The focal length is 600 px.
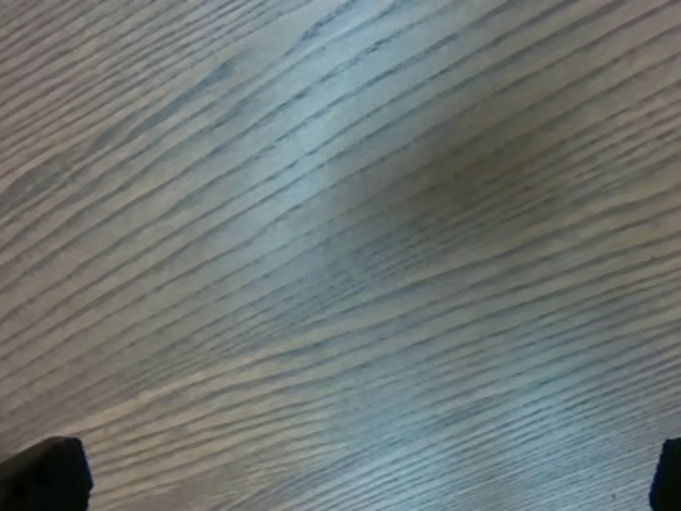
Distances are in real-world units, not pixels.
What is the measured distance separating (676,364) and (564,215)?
0.090m

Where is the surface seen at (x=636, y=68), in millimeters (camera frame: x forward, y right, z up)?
(237, 120, 76)

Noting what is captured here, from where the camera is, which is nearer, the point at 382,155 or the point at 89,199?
the point at 382,155

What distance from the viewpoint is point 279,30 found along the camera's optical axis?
0.814 feet

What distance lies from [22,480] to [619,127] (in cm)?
24.3

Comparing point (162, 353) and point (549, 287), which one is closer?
point (549, 287)

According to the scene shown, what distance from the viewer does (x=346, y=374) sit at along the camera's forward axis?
288 millimetres

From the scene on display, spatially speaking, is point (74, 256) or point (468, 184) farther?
point (74, 256)

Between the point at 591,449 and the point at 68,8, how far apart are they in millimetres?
312

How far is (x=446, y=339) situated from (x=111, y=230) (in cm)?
16.5

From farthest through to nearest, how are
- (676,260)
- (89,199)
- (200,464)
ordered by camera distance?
1. (200,464)
2. (89,199)
3. (676,260)

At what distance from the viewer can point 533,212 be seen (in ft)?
0.844

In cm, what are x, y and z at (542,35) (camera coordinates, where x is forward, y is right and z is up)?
(23.7, 8.2, 8.9)

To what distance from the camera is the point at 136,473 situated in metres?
0.317

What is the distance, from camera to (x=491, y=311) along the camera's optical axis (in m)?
0.272

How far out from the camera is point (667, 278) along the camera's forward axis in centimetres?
25.9

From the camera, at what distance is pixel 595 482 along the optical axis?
0.951 feet

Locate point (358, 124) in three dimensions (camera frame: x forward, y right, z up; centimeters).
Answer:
(25.5, 0.8, 5.6)

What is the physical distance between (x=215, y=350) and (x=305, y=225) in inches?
3.07

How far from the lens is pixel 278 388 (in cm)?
29.4

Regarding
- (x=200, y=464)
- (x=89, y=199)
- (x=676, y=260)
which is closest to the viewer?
(x=676, y=260)

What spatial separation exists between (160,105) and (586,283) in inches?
8.04

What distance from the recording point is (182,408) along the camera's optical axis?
303 mm
